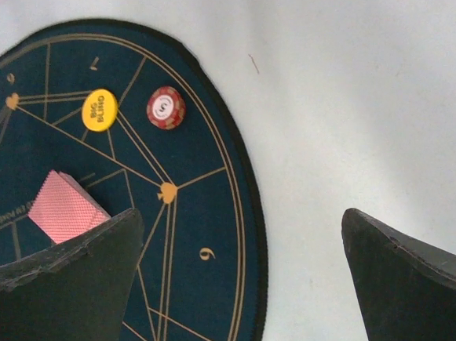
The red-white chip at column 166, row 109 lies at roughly 35 cm from the camera.
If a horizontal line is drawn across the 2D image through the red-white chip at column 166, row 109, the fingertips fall below it.
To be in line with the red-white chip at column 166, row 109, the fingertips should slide 8 cm to the left.
